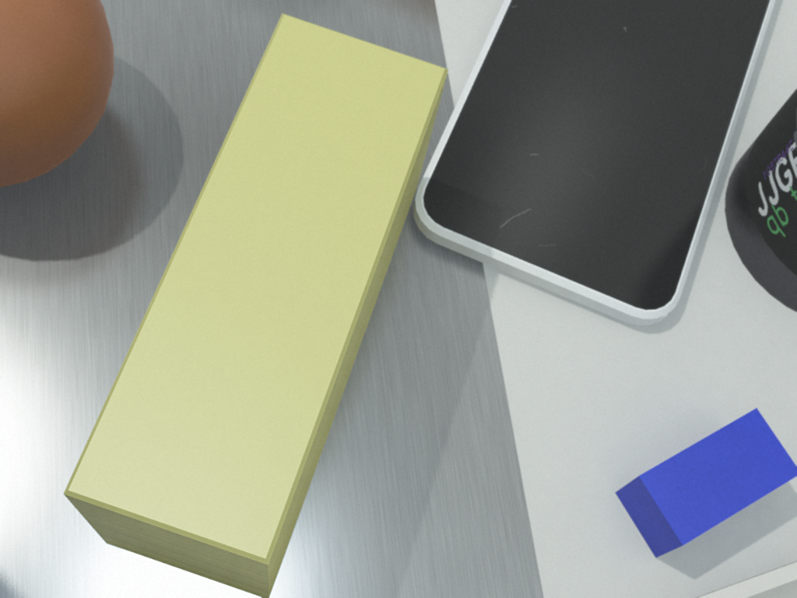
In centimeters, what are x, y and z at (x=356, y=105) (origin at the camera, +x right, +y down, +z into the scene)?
(-1.0, -4.4, 23.9)

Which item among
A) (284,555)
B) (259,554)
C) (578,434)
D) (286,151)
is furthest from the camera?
(578,434)

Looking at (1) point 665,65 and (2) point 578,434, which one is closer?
(2) point 578,434

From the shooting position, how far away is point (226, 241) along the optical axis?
0.222 meters

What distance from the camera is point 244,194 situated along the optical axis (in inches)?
8.94

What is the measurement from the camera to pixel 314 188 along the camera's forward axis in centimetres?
23.0

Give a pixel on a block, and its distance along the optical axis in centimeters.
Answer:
(707, 483), 25.6 centimeters

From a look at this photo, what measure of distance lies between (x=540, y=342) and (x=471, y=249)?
3.1 centimetres

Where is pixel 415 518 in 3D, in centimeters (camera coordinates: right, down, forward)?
(0.4, 5.5, 26.4)

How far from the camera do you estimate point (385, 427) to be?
27.2 centimetres

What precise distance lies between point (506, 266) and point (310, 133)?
0.077 metres

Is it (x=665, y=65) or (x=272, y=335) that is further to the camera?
(x=665, y=65)

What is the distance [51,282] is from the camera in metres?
0.277

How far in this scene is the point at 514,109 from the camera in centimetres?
30.3

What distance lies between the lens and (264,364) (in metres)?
0.213

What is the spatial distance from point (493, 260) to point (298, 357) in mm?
89

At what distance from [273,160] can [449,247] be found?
75 mm

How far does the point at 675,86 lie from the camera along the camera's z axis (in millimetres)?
313
